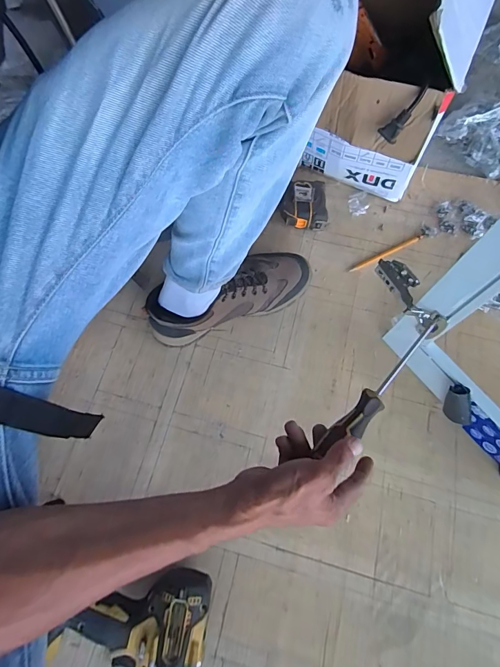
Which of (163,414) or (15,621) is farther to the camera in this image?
(163,414)

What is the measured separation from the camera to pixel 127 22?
231 mm

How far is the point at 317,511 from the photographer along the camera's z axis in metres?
0.36

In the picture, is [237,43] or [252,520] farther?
[252,520]

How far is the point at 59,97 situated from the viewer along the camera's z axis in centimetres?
25.2

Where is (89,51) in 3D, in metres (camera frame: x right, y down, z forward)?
(-0.109, -0.192, 0.242)

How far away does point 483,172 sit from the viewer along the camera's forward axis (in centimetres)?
67.1

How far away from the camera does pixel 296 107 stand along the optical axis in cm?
25.8

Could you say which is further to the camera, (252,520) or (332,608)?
(332,608)

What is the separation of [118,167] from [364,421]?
32.4cm

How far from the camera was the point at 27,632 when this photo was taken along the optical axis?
27.2 cm

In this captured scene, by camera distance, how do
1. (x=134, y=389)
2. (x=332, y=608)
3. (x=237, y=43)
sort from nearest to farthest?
(x=237, y=43) → (x=332, y=608) → (x=134, y=389)

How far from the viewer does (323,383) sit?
595 millimetres

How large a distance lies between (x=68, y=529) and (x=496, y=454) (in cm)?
51.3

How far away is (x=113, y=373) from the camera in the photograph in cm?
60.9

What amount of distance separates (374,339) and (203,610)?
397 mm

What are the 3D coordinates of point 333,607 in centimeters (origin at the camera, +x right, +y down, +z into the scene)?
(10.1, 31.6, 52.2)

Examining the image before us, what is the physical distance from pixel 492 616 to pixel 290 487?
1.189 feet

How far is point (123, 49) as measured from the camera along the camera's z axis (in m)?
0.23

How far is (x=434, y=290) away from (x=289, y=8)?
33.2 cm

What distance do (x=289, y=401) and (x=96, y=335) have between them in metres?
0.31

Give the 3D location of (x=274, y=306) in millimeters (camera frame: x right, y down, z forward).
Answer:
(39, -47, 598)

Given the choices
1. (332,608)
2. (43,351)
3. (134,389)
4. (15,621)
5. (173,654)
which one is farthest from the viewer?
(134,389)
